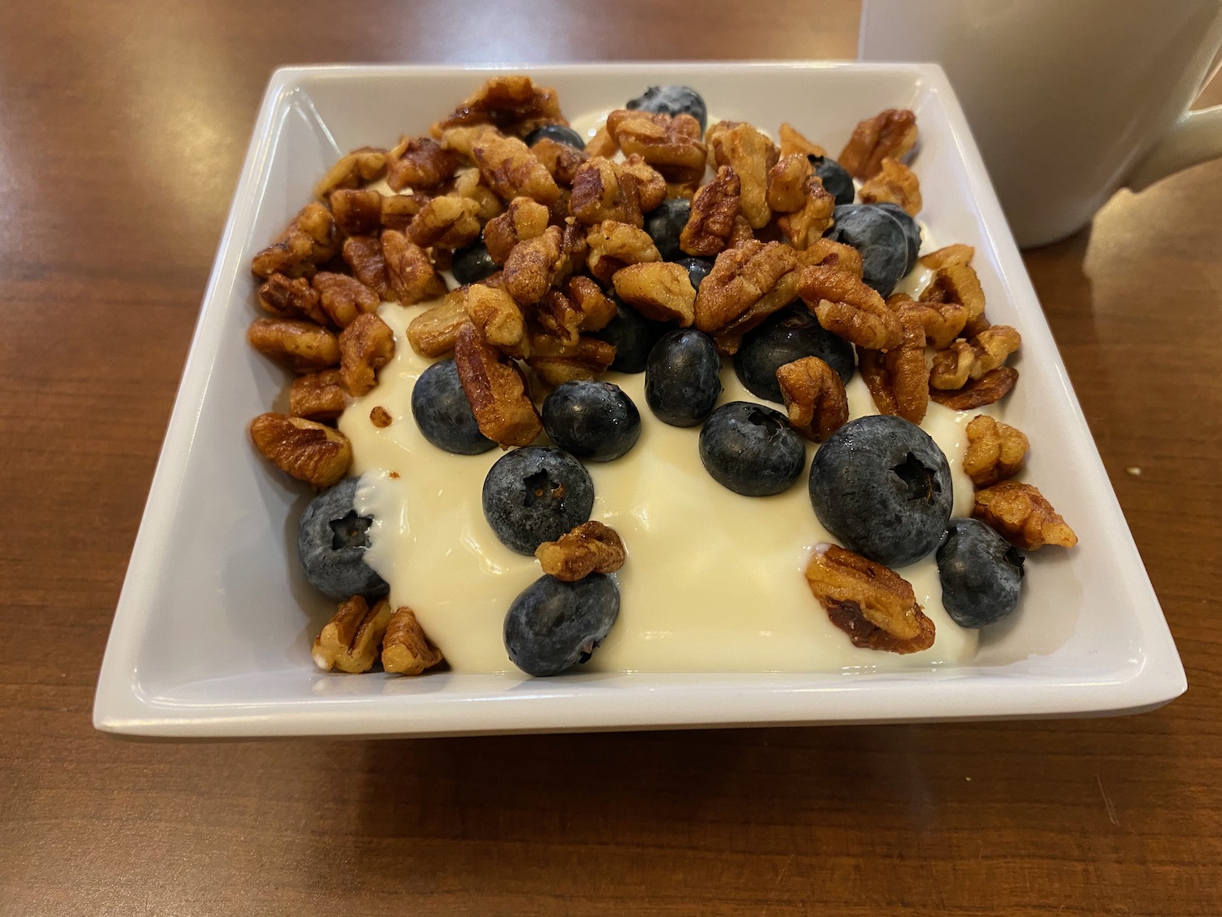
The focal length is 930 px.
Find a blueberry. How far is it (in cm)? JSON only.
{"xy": [882, 489], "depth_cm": 12.2}
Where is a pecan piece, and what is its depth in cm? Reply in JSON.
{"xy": [868, 601], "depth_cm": 12.1}
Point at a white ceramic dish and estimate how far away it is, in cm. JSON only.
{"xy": [241, 510], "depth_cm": 13.6}
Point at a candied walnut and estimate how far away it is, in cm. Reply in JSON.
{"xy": [495, 390], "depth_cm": 13.2}
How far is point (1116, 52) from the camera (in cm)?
16.7
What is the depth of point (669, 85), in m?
0.187
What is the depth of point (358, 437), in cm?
14.4
